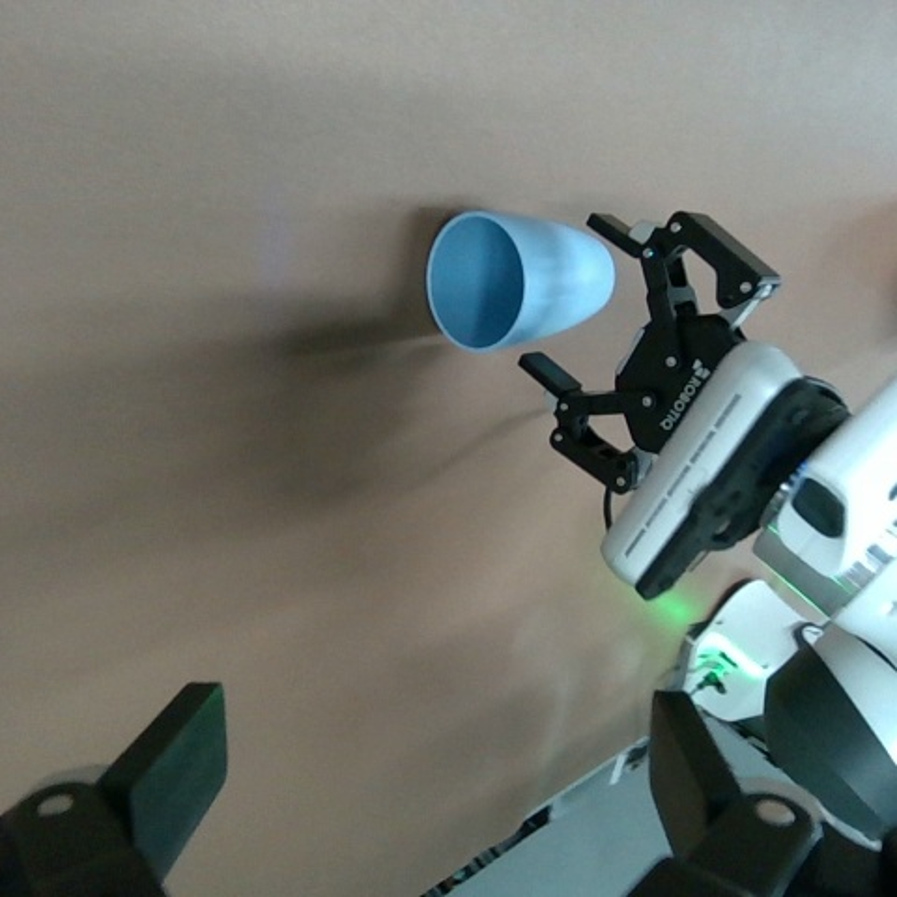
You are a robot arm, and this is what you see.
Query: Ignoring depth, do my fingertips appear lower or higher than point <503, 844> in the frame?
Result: higher
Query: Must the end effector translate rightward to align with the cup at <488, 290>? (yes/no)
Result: yes
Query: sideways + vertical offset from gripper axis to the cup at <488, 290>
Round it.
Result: right by 1 cm; up by 14 cm
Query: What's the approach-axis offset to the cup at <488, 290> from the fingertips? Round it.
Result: 30 cm
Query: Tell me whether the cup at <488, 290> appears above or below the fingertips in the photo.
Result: above
